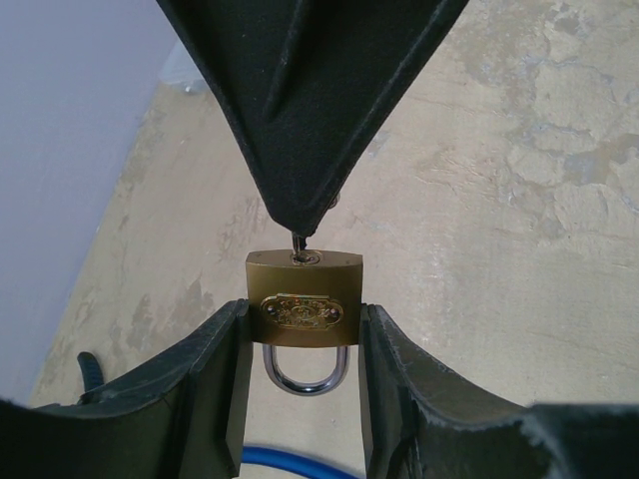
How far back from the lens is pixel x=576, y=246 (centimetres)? 25.4 cm
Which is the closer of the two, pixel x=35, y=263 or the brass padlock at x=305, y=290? The brass padlock at x=305, y=290
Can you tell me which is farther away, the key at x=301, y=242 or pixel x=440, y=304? Pixel x=440, y=304
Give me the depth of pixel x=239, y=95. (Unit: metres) 0.101 m
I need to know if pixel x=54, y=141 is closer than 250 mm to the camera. No
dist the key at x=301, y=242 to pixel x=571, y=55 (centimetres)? 29.0 cm
